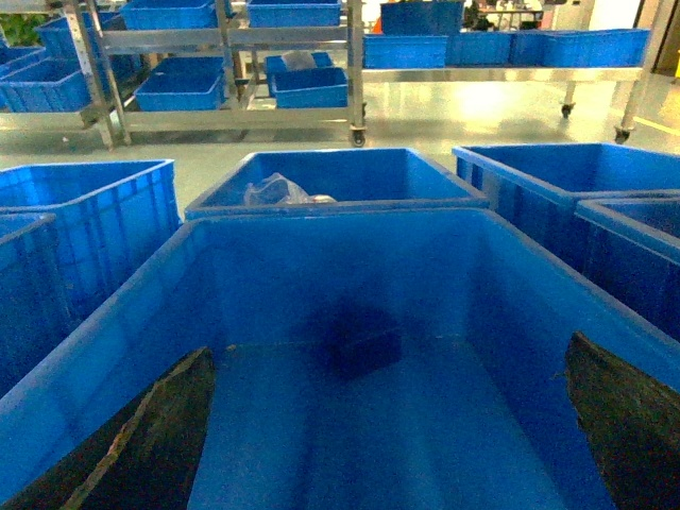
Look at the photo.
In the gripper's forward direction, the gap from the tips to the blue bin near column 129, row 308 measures 0.156 metres.
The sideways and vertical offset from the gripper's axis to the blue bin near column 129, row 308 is 0.153 metres to the left and 0.098 metres down.
